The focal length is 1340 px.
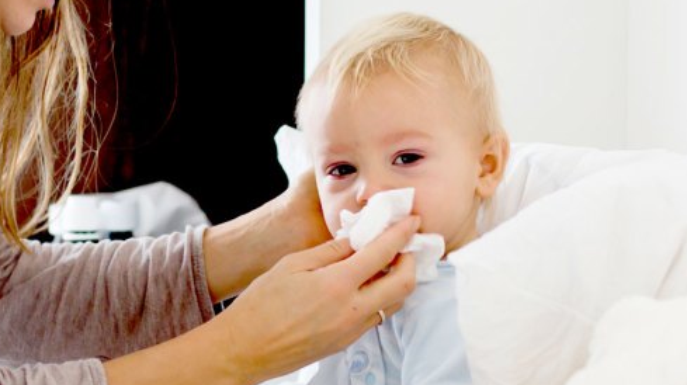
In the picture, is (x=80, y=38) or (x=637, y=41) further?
(x=637, y=41)

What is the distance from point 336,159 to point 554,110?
1180mm

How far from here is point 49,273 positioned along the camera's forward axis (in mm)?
1349

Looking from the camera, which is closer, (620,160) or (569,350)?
(569,350)

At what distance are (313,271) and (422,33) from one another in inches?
11.8

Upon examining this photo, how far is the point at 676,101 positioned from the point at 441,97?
94cm

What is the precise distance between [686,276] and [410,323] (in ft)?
0.96

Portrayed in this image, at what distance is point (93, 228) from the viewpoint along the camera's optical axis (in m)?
2.22

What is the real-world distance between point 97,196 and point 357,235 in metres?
1.17

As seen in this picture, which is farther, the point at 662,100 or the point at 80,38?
the point at 662,100

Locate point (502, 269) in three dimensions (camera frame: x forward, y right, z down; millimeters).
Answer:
(940, 108, 52)

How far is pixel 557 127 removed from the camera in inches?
94.5

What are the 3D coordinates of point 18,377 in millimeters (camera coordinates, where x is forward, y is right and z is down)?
(1053, -257, 147)

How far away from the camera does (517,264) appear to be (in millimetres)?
944

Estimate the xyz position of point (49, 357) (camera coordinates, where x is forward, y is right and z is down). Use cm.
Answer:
(136, -30, 17)

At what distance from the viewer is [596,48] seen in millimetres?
2383

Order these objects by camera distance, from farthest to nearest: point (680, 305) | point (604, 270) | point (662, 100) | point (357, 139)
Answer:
1. point (662, 100)
2. point (357, 139)
3. point (604, 270)
4. point (680, 305)

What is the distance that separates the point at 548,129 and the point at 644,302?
1.58 m

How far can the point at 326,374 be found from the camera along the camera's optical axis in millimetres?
1309

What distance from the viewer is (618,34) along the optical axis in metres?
2.38

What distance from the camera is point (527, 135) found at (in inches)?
94.7

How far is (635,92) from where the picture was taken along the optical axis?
231 centimetres

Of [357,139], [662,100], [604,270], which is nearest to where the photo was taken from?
[604,270]
